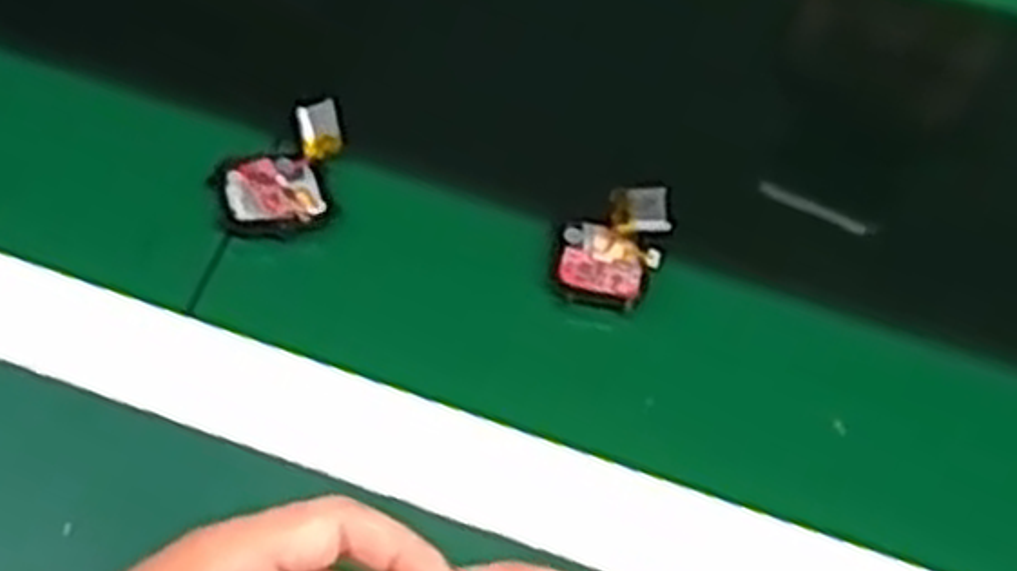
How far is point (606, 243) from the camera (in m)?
0.53
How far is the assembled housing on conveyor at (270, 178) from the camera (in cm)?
55.2
